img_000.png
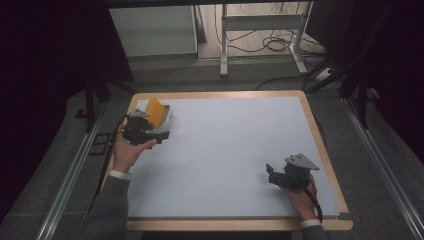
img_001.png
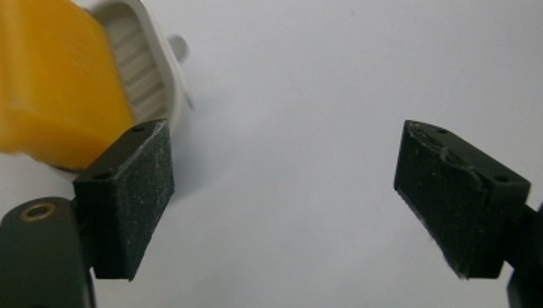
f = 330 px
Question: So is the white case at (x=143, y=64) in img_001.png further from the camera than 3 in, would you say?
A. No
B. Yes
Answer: B

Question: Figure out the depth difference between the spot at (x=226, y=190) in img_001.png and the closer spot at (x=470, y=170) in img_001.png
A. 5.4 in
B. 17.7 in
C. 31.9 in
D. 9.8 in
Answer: A

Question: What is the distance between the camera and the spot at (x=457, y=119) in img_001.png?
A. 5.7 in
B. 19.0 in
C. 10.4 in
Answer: C

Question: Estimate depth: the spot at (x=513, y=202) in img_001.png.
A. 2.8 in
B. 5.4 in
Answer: A

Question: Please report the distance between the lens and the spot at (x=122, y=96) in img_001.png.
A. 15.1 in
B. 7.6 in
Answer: B

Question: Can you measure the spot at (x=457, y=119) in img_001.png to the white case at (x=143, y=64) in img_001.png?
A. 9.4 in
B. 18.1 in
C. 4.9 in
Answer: A

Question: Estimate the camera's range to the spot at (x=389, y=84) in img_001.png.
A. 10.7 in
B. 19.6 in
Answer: A

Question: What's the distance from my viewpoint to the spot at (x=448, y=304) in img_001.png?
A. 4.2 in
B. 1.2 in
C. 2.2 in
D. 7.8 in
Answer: D

